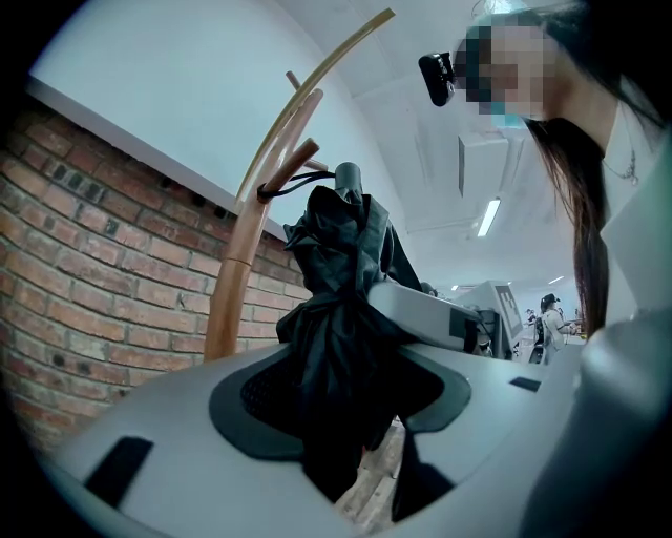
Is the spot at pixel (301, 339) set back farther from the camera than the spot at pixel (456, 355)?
yep
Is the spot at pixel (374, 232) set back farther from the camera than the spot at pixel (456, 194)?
nope
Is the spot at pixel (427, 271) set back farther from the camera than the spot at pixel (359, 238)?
yep
